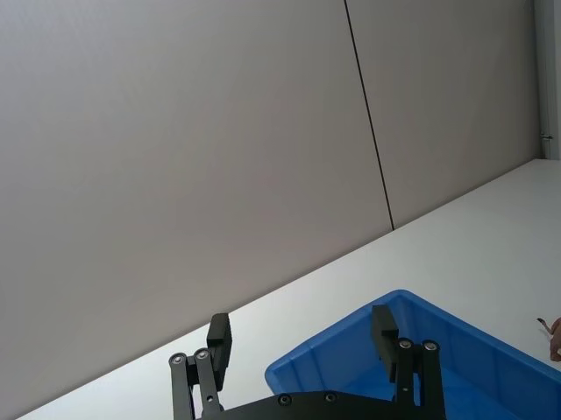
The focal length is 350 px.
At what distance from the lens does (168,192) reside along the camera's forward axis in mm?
498

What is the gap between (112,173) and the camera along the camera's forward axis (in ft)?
1.526

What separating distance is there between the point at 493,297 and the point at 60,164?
0.570 m

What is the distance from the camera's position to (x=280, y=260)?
23.31 inches

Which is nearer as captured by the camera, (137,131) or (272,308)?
(137,131)

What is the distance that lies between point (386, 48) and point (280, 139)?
0.830 feet

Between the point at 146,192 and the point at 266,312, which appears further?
the point at 266,312

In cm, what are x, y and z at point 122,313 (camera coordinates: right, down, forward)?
(-23.2, 15.8, 49.9)

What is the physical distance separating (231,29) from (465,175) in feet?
1.796

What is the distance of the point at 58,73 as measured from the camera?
424mm

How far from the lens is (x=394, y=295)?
0.374 m

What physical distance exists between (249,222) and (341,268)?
17.9 cm

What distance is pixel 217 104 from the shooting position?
50.6cm

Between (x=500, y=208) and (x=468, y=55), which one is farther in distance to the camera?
(x=468, y=55)

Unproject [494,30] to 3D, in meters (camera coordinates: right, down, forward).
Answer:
(0.424, -0.349, 0.681)

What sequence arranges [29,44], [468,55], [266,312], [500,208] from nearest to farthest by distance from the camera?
[29,44]
[266,312]
[500,208]
[468,55]

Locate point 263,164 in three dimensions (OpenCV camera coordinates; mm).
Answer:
(-29, -65, 549)

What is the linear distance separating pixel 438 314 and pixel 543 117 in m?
0.668

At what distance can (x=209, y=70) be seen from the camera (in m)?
0.494

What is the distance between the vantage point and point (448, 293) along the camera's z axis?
45.5 centimetres

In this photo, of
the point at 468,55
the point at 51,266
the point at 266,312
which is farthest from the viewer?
the point at 468,55

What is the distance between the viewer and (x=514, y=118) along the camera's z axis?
74.6 cm

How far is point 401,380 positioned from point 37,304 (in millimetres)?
489
